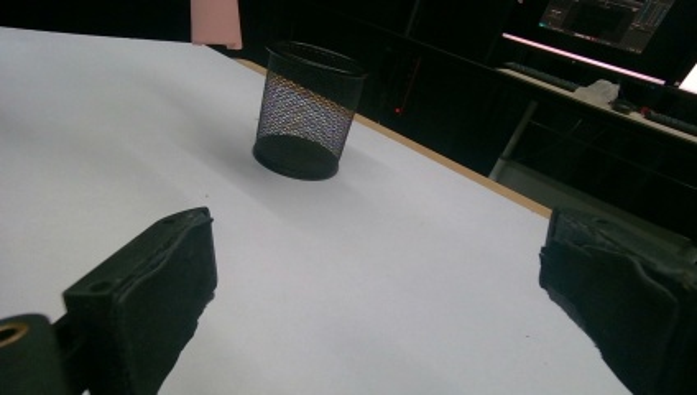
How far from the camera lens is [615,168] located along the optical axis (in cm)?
145.3

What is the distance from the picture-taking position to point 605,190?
1.483 metres

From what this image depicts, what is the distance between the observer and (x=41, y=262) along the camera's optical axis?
16.9 centimetres

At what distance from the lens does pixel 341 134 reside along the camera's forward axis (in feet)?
1.015

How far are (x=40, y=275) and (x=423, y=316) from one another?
196mm

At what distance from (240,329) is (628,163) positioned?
173.4 centimetres

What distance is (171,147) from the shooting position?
0.977 ft

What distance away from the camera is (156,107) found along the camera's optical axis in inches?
13.96

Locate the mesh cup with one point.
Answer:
[308, 109]

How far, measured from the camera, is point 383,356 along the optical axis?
17.9 centimetres

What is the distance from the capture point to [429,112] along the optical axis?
1.832 metres

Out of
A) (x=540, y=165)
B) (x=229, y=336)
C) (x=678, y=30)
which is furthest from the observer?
(x=540, y=165)

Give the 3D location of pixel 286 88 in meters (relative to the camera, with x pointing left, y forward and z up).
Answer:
(0.047, 0.280, 0.087)

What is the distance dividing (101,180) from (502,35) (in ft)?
5.217

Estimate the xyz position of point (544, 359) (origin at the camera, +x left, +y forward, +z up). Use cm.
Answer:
(-11.7, 20.9, -9.5)

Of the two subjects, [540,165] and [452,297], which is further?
[540,165]

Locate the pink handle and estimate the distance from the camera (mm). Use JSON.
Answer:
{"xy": [216, 22], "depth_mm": 217}

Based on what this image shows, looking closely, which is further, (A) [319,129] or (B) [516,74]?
(B) [516,74]

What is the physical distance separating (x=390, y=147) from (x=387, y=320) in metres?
0.286
